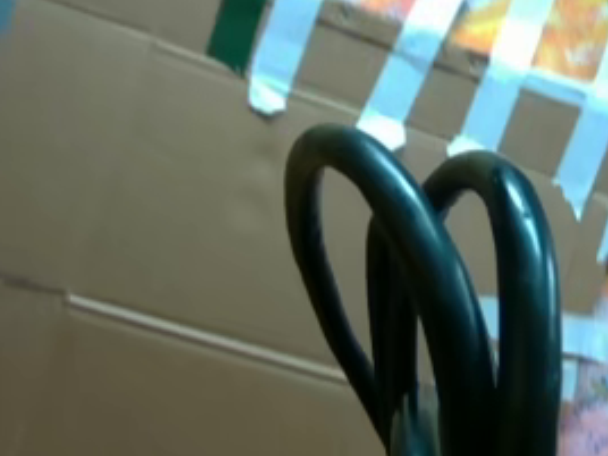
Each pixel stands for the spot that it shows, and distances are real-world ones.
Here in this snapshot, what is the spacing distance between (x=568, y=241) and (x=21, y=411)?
662 mm

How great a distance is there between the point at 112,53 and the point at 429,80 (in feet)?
1.18

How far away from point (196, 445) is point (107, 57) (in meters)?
0.45

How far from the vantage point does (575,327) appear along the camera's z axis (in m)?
0.89

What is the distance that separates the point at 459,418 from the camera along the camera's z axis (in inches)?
2.86

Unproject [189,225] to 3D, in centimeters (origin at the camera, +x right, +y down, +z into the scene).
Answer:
(-12.4, -0.2, 89.0)

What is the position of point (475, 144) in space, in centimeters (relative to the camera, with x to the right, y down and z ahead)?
(21.0, -10.4, 89.1)

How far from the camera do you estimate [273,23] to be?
0.89 m

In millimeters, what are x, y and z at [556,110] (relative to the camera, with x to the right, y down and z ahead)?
(316, -150, 891)

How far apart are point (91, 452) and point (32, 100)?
1.296 ft

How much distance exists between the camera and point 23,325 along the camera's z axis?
89.3 centimetres

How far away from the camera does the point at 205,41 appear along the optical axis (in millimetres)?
892

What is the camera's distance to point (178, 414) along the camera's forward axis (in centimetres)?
89.1

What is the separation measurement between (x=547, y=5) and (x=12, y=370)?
75.5 cm

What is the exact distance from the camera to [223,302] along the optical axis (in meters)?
0.89

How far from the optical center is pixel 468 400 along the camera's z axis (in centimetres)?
7.2

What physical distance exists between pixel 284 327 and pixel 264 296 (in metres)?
0.04

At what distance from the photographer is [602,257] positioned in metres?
0.89
